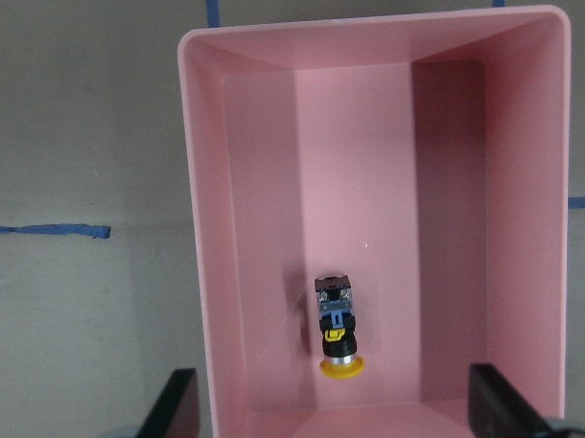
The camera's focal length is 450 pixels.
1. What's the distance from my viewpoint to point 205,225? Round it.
It's about 30 centimetres away.
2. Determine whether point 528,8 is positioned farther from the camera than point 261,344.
No.
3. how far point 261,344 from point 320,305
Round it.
I'd say 8 centimetres.
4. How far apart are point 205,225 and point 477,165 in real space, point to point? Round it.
Close to 23 centimetres.
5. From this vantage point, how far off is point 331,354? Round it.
About 36 centimetres.
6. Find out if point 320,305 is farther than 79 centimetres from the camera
No.
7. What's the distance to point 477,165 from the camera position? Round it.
Estimated at 37 centimetres.
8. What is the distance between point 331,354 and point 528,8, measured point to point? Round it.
approx 28 centimetres
